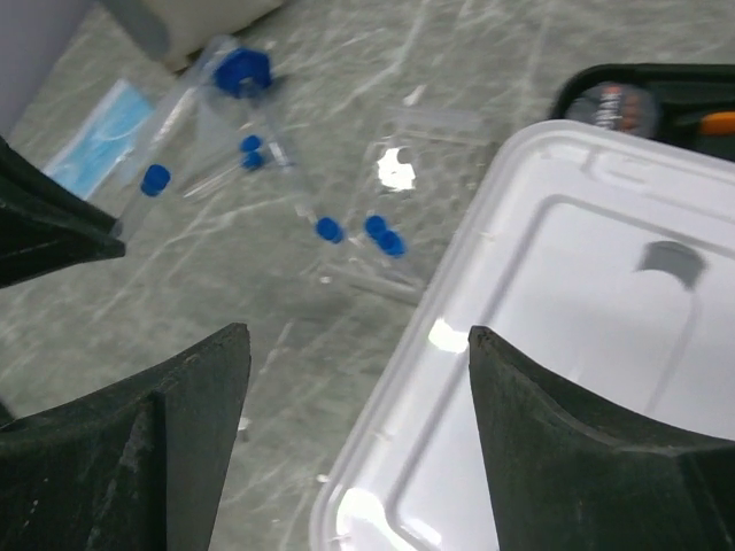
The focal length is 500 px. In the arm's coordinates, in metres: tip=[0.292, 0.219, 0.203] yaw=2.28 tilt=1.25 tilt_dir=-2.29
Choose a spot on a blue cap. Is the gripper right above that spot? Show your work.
Blue cap: at (329, 229)
Going straight down, the gripper lands at: (487, 398)
Offset right in the image ≈ -0.067 m
Offset up in the image ≈ 0.091 m
Image right, in the arm's axes = (cos(yaw), sin(yaw)) = (cos(2.28), sin(2.28)) = (-0.651, 0.759)
Image up, in the arm's axes = (-sin(yaw), cos(yaw)) = (-0.759, -0.651)
Move = offset right * image right + offset up * image up = -0.067 * (-0.651, 0.759) + 0.091 * (-0.759, -0.651) = (-0.025, -0.110) m
Goal = tip + move = (0.292, 0.219) + (-0.025, -0.110) = (0.267, 0.109) m
Length of the move = sqrt((-0.025)^2 + (-0.110)^2) = 0.113 m
Lined up (within 0.02 m)? 0.113 >= 0.02, so no
